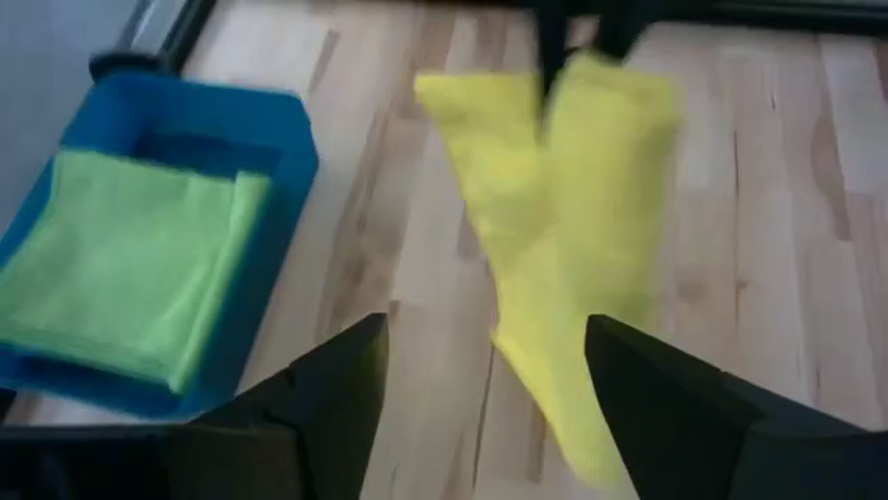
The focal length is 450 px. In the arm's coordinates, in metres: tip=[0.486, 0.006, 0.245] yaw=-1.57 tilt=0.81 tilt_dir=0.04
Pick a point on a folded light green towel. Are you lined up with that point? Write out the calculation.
Folded light green towel: pixel (126, 264)
Spot straight below the gripper: (477, 426)
Offset right in the image ~ -0.258 m
Offset up in the image ~ 0.107 m
Image right, in the arm's axes = (cos(yaw), sin(yaw)) = (cos(-1.57), sin(-1.57)) = (0.001, -1.000)
Image up, in the arm's axes = (-sin(yaw), cos(yaw)) = (1.000, 0.001)
Move = offset right * image right + offset up * image up = -0.258 * (0.001, -1.000) + 0.107 * (1.000, 0.001) = (0.107, 0.258) m
Target = tip + move = (0.486, 0.006) + (0.107, 0.258) = (0.593, 0.264) m
Length of the move = sqrt(0.107**2 + 0.258**2) = 0.279 m
Lined up (within 0.02 m)? 0.279 >= 0.02, so no
